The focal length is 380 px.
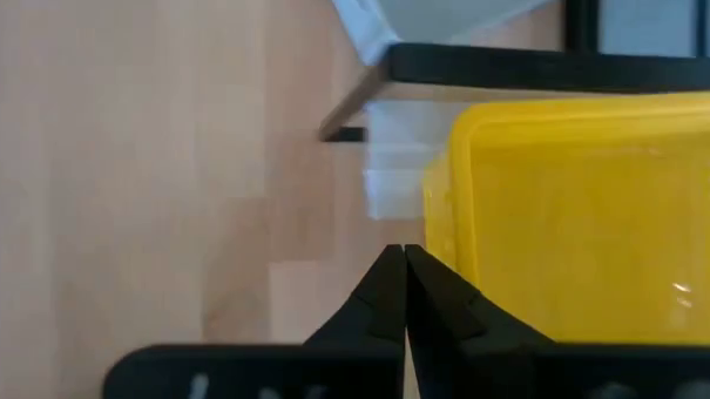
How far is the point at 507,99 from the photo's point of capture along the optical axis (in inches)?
4.93

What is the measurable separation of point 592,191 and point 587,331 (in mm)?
59

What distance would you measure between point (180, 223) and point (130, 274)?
0.047 m

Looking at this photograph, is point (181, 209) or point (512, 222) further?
point (181, 209)

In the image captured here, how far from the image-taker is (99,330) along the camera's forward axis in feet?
0.837

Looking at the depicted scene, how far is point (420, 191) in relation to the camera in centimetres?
14.2

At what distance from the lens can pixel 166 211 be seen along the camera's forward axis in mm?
261

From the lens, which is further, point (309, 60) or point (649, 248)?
point (309, 60)

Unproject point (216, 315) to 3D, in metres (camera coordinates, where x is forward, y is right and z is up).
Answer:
(0.274, -0.100, -0.084)

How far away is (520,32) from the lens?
0.307m

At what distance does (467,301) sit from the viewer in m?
0.071

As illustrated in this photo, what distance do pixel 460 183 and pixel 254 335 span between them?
228mm

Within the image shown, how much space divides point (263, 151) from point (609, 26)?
0.321 meters

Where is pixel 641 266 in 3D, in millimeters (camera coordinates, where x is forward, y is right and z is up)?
(161, 123, -29)

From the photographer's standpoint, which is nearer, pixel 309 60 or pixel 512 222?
pixel 512 222

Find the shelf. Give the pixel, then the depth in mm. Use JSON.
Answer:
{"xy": [511, 68], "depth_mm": 113}

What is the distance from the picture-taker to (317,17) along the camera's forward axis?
0.919ft

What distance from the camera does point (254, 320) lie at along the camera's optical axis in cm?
28.1
